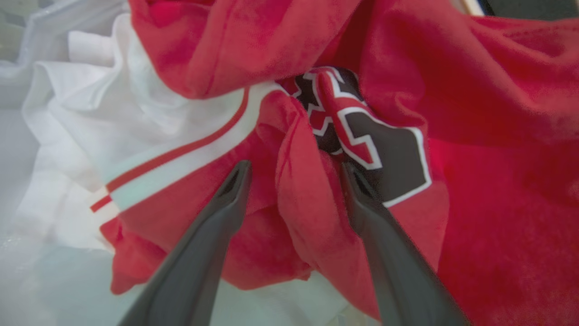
### What's the distance to pixel <438, 97> from the camera position (metres)?
0.096

### I'd like the distance from the camera to pixel <89, 59>. Give it in metres.
0.095

### Tell me how far it is between pixel <126, 90> and pixel <438, 97>. Give it in metres.
0.131

### Does pixel <117, 265> appear deeper in the image than pixel <402, 248>?
Yep.

### pixel <49, 62> vs pixel <89, 213>, which is further away
pixel <89, 213>

### How far away does pixel <126, 90> sit from the point where this was shot (metres)?
0.087

